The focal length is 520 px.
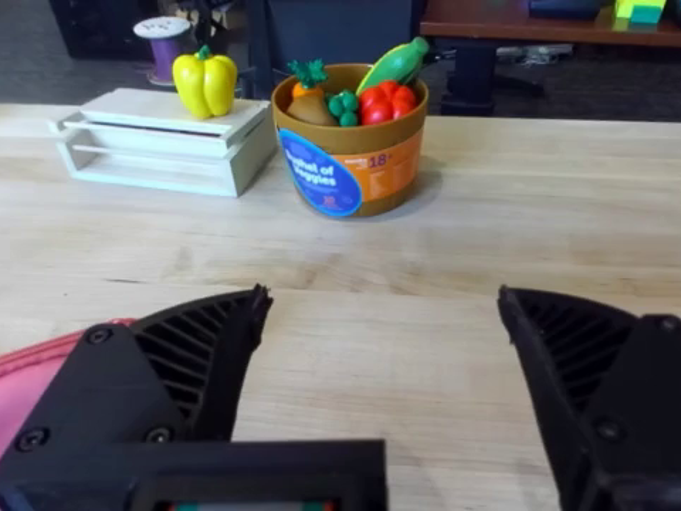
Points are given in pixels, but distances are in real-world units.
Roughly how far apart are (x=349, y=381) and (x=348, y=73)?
306mm

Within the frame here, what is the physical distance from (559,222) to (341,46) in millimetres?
889

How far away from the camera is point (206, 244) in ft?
1.516

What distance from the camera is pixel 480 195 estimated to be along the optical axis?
500 mm

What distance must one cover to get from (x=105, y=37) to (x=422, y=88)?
324.4cm

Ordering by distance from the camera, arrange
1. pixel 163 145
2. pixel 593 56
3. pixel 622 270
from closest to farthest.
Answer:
pixel 622 270 → pixel 163 145 → pixel 593 56

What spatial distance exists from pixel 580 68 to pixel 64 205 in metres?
2.747

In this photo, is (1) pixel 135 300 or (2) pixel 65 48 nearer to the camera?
(1) pixel 135 300

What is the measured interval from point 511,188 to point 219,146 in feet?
0.931

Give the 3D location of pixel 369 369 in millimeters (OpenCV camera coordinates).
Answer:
(20, 77, 350)

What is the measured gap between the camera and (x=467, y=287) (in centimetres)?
40.3

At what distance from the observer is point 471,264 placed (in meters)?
0.423

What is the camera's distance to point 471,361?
35.0cm

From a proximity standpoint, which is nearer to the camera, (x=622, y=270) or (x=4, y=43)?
(x=622, y=270)

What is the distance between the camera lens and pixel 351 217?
0.475 m

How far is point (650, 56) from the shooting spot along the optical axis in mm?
2692

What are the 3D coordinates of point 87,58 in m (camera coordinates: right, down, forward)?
(-1.505, -1.177, 3.203)

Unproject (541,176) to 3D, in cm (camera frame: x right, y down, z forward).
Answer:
(20.6, -8.1, 51.8)

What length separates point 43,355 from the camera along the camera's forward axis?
10.46 inches

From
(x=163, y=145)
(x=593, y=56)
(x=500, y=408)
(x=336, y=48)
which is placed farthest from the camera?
(x=593, y=56)

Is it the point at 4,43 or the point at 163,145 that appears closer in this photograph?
the point at 163,145

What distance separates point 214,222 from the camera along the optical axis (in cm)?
48.7

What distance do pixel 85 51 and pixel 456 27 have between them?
2704 millimetres
